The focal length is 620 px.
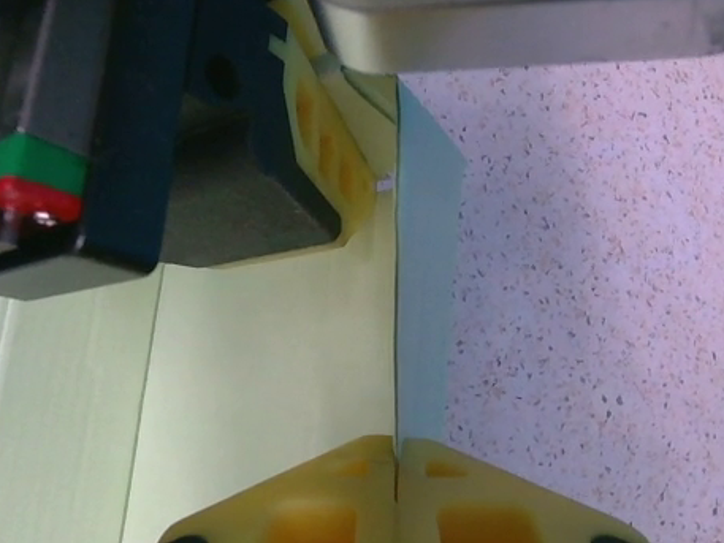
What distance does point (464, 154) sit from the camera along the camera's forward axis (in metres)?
0.248

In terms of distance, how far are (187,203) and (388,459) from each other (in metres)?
0.047

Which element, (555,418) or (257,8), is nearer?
(257,8)

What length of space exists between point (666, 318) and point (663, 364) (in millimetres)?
22

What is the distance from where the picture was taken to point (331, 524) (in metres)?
0.075

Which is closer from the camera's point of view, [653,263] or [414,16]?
[414,16]

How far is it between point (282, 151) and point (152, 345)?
0.115 m

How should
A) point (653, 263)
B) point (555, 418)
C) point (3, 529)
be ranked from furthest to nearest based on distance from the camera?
point (653, 263) > point (555, 418) > point (3, 529)

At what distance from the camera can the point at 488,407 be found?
0.238m

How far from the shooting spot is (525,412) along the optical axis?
245 mm

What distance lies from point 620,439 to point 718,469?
0.066 m

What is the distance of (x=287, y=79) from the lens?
9.3 cm

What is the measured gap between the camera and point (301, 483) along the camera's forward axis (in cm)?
7.8

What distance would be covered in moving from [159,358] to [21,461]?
4.2 centimetres

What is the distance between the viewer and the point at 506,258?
25.0 cm

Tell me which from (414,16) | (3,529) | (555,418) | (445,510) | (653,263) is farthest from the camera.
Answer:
(653,263)

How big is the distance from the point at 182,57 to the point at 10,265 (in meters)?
0.028

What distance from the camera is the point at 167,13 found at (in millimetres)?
68

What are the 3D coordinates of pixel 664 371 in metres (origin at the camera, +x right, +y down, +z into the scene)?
(0.140, 0.046, 0.282)

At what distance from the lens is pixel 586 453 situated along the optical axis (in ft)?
0.842

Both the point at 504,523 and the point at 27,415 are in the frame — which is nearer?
the point at 504,523

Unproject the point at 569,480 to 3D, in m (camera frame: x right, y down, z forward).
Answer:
(0.084, 0.084, 0.251)

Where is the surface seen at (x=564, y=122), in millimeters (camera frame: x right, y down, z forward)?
(92, -67, 273)
